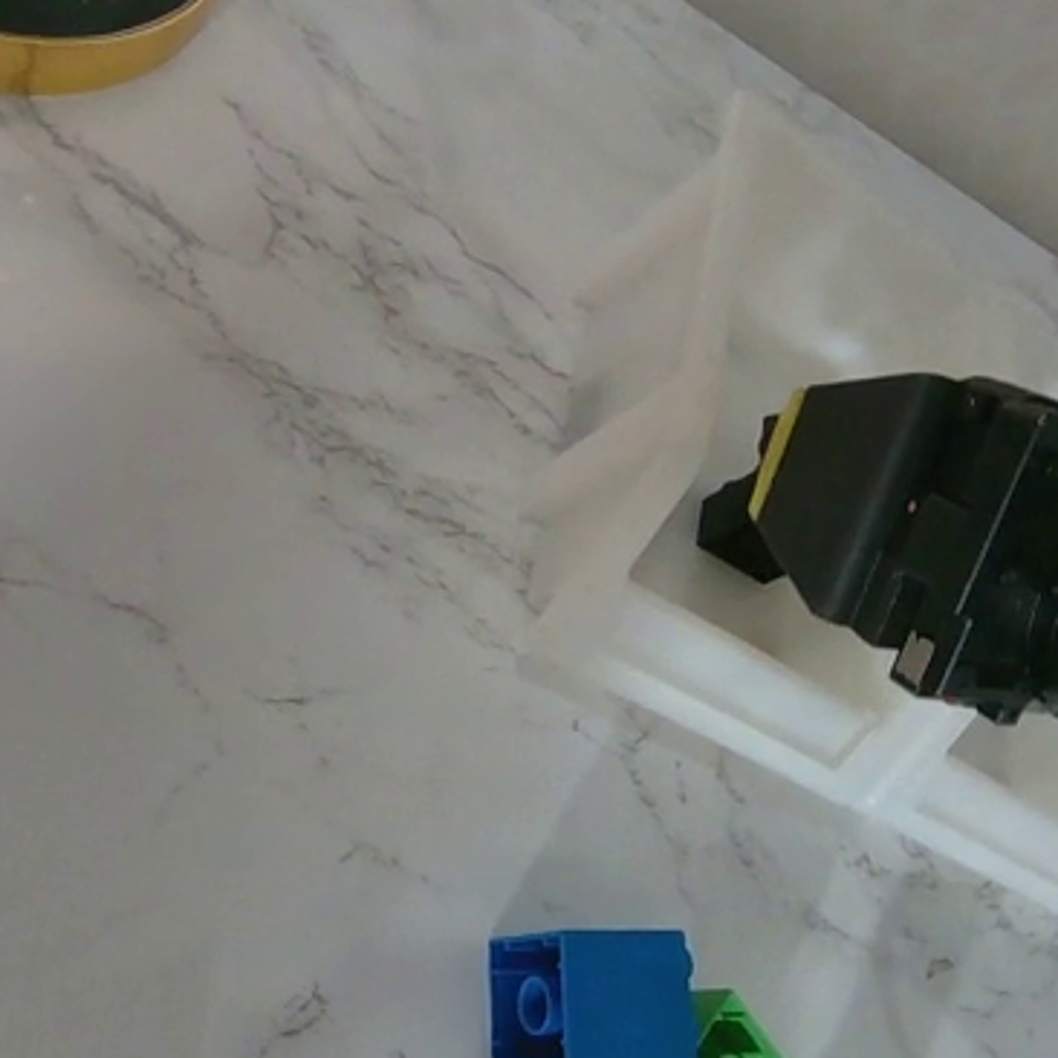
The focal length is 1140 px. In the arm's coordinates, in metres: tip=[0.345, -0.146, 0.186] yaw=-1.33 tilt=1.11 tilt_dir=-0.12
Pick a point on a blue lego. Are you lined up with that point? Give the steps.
Blue lego: at (588, 1001)
Where the gripper would land, going straight down: (16, 973)
Offset right in the picture ≈ 0.117 m
Offset up in the picture ≈ -0.001 m
Picture right, in the arm's axes = (cos(yaw), sin(yaw)) = (cos(-1.33), sin(-1.33)) = (0.238, -0.971)
Picture up, in the arm's axes = (-sin(yaw), cos(yaw)) = (0.971, 0.238)
Move = offset right * picture right + offset up * picture up = 0.117 * (0.238, -0.971) + (-0.001) * (0.971, 0.238) = (0.027, -0.114) m
Goal = tip + move = (0.345, -0.146) + (0.027, -0.114) = (0.372, -0.260) m
Distance to move = sqrt(0.027^2 + (-0.114)^2) = 0.117 m
Lined up (within 0.02 m)? 0.117 >= 0.02, so no
